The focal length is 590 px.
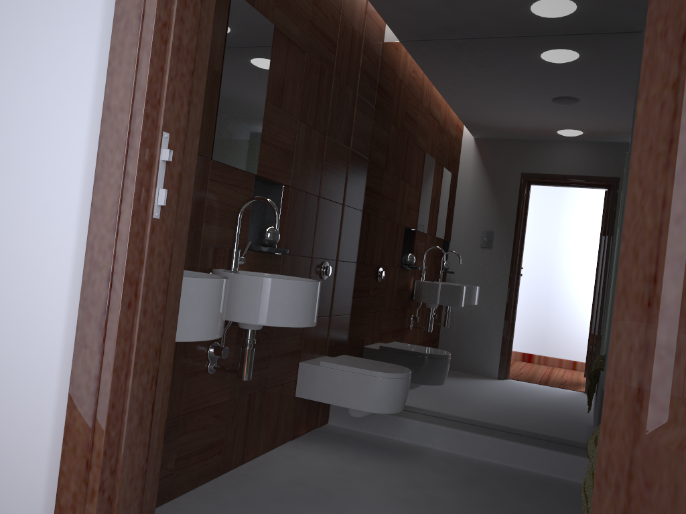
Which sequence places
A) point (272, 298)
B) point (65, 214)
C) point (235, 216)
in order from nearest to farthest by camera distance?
point (65, 214), point (272, 298), point (235, 216)

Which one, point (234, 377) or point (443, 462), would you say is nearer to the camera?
point (234, 377)

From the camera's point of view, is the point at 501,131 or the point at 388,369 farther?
the point at 501,131

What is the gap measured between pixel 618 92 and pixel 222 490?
2733 mm

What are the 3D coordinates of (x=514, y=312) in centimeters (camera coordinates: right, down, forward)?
(94, 31, 326)

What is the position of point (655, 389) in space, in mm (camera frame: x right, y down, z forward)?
(287, 122, 546)

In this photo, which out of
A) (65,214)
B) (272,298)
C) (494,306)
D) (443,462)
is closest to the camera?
(65,214)

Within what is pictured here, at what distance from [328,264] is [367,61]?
121 cm

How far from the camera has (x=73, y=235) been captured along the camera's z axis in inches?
39.8

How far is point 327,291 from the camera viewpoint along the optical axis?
329 cm

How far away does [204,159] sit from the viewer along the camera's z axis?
2.16 meters

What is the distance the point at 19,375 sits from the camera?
1.04 m

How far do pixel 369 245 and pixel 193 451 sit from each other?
67.5 inches

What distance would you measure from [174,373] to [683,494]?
6.17 feet

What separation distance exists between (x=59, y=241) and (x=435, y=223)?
2644 mm

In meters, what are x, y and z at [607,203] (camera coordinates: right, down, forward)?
(1.38, -0.28, 3.11)

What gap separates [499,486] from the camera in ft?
9.02

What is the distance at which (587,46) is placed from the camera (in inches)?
125

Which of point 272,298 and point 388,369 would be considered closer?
point 272,298

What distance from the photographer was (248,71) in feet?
7.73

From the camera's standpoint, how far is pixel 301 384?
3.04m

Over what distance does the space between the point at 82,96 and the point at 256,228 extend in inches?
68.7

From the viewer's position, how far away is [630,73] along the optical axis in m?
3.10
